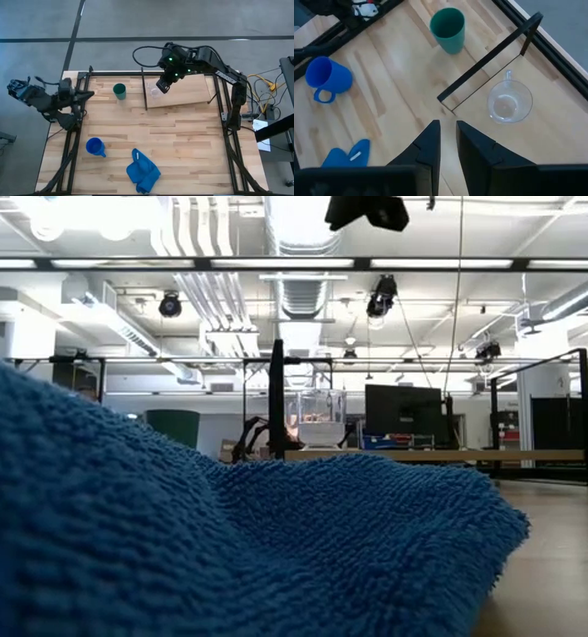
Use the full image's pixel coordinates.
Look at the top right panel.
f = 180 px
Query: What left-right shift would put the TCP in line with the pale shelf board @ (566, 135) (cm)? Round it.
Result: Right by 24 centimetres
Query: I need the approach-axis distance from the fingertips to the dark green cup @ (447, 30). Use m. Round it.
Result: 0.37 metres
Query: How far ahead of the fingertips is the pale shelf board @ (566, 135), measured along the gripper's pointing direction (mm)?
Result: 194 millimetres
